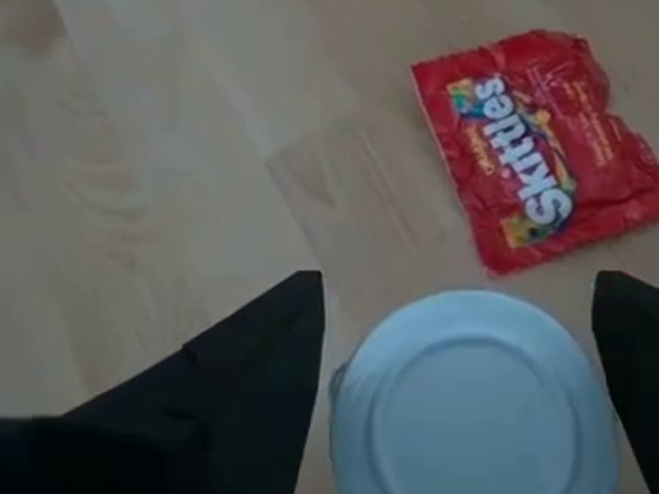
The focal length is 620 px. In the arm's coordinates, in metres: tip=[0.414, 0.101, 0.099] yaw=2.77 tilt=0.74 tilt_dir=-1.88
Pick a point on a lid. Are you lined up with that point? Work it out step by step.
Lid: pixel (472, 415)
Going straight down, the gripper lands at: (460, 294)
Offset right in the picture ≈ 0.000 m
Offset up in the picture ≈ -0.020 m
Picture right, in the arm's axes = (cos(yaw), sin(yaw)) = (cos(2.77), sin(2.77)) = (-0.932, 0.363)
Picture up, in the arm's axes = (-sin(yaw), cos(yaw)) = (-0.363, -0.932)
Move = offset right × picture right + offset up × picture up = 0.000 × (-0.932, 0.363) + (-0.020) × (-0.363, -0.932) = (0.007, 0.019) m
New position = tip + move = (0.414, 0.101) + (0.007, 0.019) = (0.421, 0.120) m
Length of the move = √(0.007² + 0.019²) = 0.02025 m
Lined up (within 0.02 m)? 0.02025 ≥ 0.02, so no
